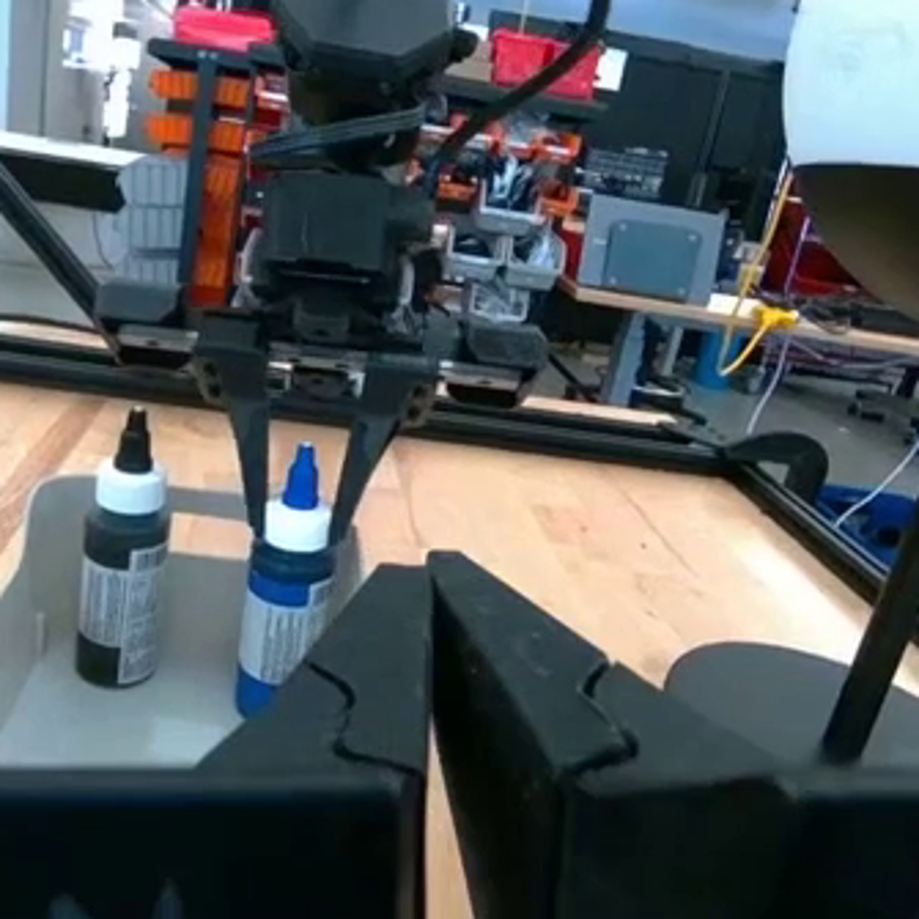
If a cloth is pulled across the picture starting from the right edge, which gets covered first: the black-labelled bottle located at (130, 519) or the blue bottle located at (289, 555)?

The blue bottle.

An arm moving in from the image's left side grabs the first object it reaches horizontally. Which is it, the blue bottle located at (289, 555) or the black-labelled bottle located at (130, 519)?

The black-labelled bottle.

